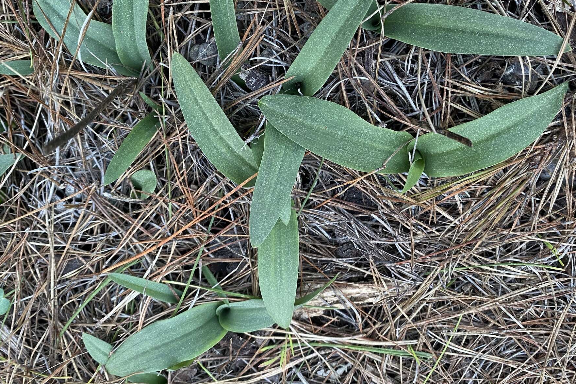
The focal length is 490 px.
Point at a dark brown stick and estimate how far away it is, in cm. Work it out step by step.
Pixel: (85, 120)
Edges: (43, 153), (134, 79)
Span in the image = sqrt((134 - 43)^2 + (153 - 79)^2) = 117 px
Physical span: about 5.5 cm
Distance from the camera = focal length * physical span / span in the image = 490 * 5.5 / 117 = 23.0 cm
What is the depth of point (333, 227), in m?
0.33
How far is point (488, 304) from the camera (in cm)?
33.7
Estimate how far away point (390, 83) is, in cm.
30.7
